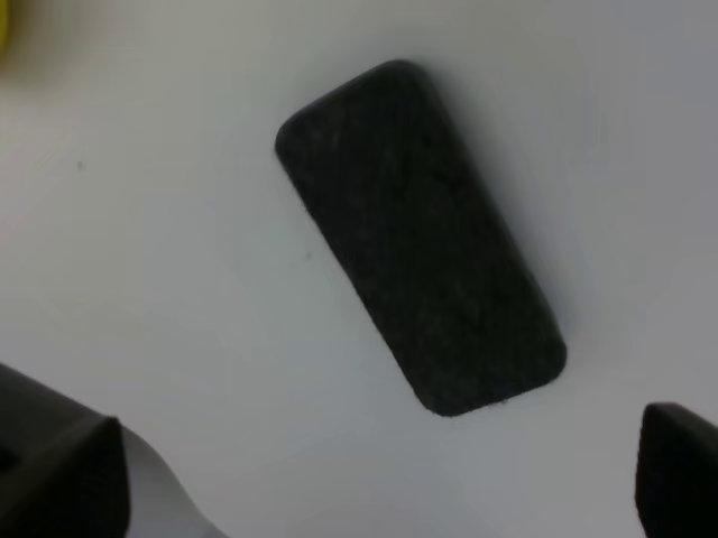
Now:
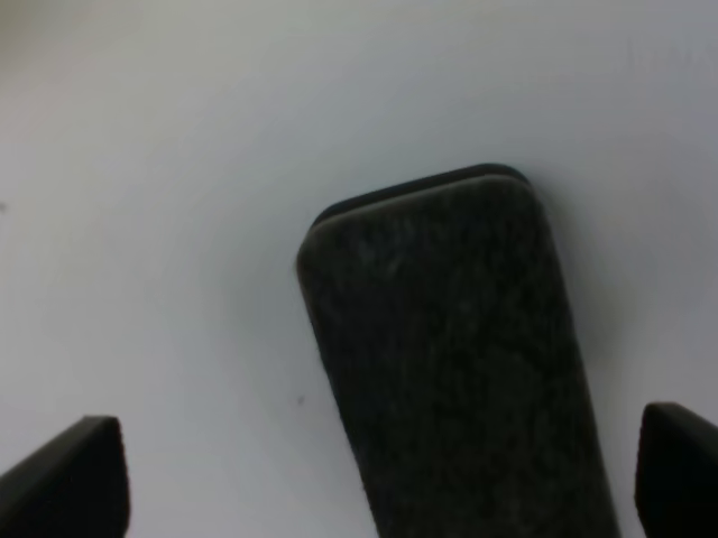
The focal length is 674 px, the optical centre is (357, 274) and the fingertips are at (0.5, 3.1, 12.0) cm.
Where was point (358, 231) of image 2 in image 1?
[308, 120]
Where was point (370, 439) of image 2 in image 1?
[353, 259]
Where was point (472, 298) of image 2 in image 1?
[391, 148]
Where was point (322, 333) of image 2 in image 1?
[303, 192]
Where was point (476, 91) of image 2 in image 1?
out of view
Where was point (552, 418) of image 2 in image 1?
[464, 217]
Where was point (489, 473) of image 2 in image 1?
[435, 266]
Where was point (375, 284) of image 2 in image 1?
[327, 152]
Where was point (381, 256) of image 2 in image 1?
[326, 133]
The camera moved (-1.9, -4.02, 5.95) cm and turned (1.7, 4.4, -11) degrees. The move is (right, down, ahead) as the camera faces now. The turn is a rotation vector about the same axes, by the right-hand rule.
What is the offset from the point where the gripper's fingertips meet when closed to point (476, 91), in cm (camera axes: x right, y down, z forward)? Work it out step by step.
In image 1: out of view, so can't triangulate
Depth ~ 13.8 cm
Right of the camera = (x - centre x) * depth / focal length = (476 - 357) * 13.8 / 674 = 2.4 cm
Down from the camera = (y - centre y) * depth / focal length = (91 - 274) * 13.8 / 674 = -3.7 cm
Offset = (right, down, depth) - fingertips = (2.4, -3.7, 13.8) - (0.5, 3.1, 12.0) = (1.9, -6.8, 1.8) cm
Would the fingertips close on that exact spot? no
